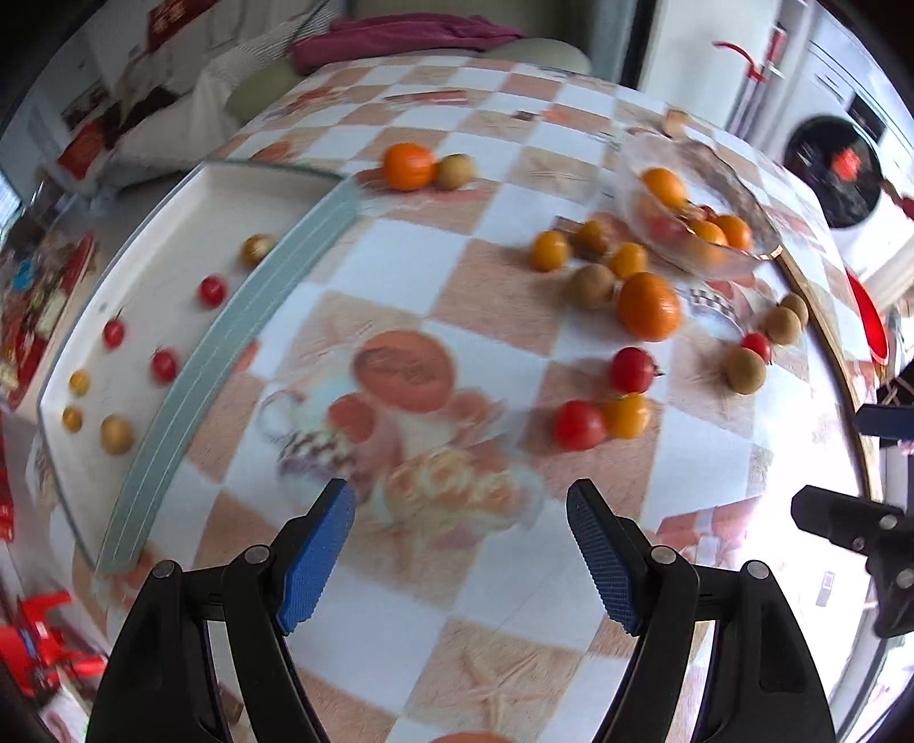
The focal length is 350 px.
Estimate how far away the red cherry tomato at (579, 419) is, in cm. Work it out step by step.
Actual span ≈ 2.1 cm
Edges: (579, 400), (579, 450)
Apparent span = 450 - 400 = 50 px
Depth = focal length * actual span / apparent span = 350 * 2.1 / 50 = 14.7 cm
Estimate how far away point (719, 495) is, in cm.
14.0
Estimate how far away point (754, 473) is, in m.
0.142
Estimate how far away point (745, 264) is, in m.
0.143
